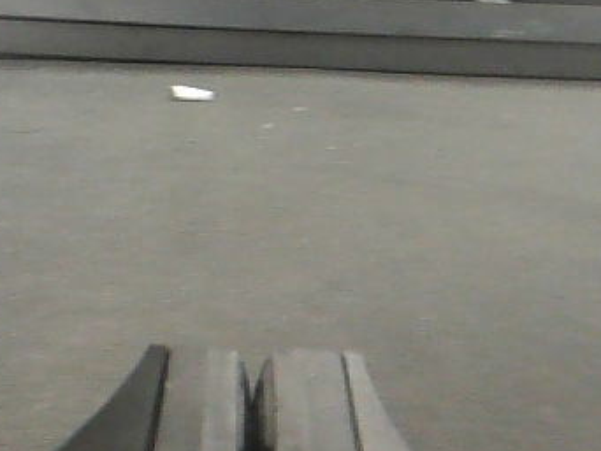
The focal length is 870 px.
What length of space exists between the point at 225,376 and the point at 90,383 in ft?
0.93

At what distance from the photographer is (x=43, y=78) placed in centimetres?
86.0

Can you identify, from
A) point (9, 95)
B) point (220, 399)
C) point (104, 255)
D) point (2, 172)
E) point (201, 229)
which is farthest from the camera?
point (9, 95)

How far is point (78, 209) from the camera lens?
22.01 inches

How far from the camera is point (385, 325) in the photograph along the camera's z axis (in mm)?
442

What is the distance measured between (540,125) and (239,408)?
29.54 inches

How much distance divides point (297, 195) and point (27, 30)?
468 mm

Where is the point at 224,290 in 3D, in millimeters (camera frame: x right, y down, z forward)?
(-41, 35, 466)

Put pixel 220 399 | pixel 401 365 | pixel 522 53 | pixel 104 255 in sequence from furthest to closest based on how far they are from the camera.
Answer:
pixel 522 53, pixel 104 255, pixel 401 365, pixel 220 399

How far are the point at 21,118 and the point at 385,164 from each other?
31.6cm

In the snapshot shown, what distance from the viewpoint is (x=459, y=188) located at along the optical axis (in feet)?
2.11

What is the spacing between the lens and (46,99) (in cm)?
79.4

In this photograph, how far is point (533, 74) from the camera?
0.98 meters

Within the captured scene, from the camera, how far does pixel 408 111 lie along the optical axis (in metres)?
0.82

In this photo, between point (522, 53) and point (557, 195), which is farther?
point (522, 53)

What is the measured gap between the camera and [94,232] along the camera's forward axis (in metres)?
0.52

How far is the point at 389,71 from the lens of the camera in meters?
0.97

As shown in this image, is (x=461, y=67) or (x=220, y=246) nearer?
(x=220, y=246)

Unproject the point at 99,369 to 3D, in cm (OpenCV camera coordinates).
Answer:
(-9.1, 6.5, 38.7)

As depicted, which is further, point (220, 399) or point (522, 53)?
point (522, 53)

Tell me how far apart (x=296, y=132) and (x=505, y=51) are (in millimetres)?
337

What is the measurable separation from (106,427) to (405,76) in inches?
34.85

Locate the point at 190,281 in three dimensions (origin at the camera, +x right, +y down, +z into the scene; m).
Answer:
(-0.060, 0.031, 0.472)
